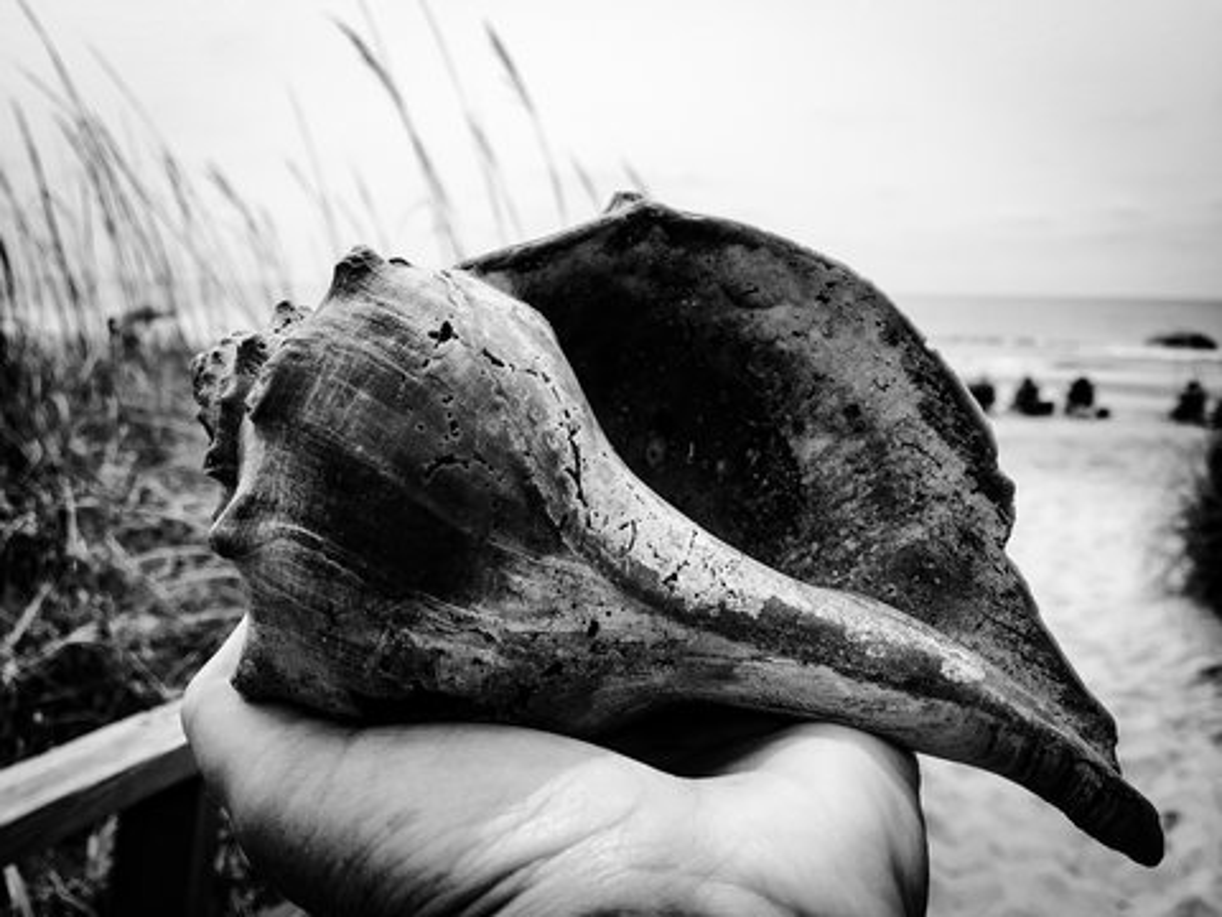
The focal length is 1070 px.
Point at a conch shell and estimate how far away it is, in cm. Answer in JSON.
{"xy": [637, 505], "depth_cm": 19.2}
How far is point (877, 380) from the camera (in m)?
0.220
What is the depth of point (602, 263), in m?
0.226
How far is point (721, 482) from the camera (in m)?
0.239
